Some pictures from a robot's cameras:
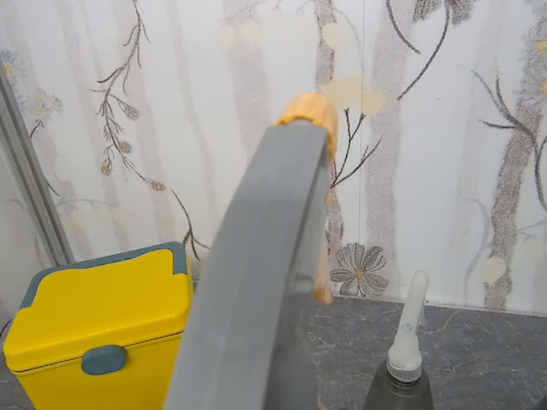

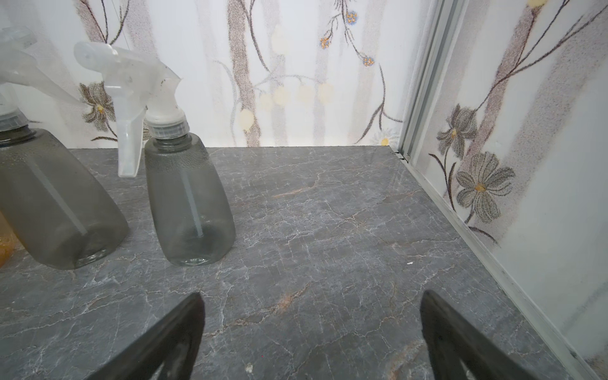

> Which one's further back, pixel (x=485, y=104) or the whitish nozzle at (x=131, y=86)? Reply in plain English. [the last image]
Between pixel (x=485, y=104) and the whitish nozzle at (x=131, y=86), the more distant from the lens is pixel (x=485, y=104).
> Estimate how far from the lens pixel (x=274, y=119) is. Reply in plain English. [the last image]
From where the picture was taken, pixel (x=274, y=119) is about 19.2 inches away.
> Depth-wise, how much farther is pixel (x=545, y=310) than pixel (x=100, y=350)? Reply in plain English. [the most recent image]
Seen from the camera, pixel (x=545, y=310) lies further off than pixel (x=100, y=350) by about 2.7 inches.
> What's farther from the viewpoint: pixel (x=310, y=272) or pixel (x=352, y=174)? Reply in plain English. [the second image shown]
Seen from the camera, of pixel (x=310, y=272) and pixel (x=352, y=174) the further one is pixel (x=352, y=174).
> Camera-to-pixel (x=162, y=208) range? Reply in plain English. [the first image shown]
Relative to the camera, pixel (x=162, y=208) sits at a depth of 28.7 inches.
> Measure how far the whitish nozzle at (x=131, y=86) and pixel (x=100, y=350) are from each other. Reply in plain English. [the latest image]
The real-world distance between the whitish nozzle at (x=131, y=86) and pixel (x=100, y=350) is approximately 8.4 inches.
